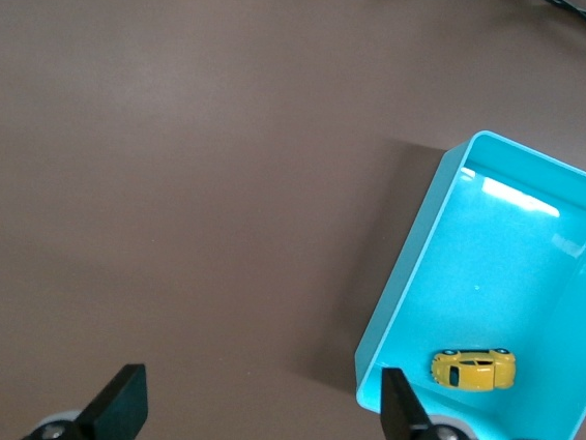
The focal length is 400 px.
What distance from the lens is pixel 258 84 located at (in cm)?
50.0

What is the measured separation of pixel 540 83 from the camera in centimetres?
49.3

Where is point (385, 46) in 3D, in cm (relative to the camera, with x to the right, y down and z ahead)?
(11.3, -21.3, 49.3)

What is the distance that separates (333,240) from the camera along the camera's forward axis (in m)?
0.516

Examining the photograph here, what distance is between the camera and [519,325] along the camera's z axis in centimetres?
52.4

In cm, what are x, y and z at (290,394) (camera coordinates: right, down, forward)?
(-0.3, 23.7, 53.6)

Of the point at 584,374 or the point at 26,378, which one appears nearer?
the point at 584,374

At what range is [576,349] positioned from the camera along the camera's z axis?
47.0cm

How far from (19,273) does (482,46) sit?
0.662 meters

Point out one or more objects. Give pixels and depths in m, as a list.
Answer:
- yellow beetle car [472, 370]: 0.493 m
- turquoise bin [404, 282]: 0.435 m

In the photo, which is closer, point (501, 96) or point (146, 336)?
point (501, 96)

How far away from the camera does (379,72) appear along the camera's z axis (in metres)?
0.496

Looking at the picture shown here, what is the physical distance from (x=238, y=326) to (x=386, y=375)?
41.4cm

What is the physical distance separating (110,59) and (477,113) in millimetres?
462

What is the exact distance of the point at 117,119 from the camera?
0.507 m

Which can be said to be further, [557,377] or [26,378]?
[26,378]

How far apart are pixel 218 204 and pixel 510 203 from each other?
0.373 meters

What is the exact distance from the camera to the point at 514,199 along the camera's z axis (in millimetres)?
509
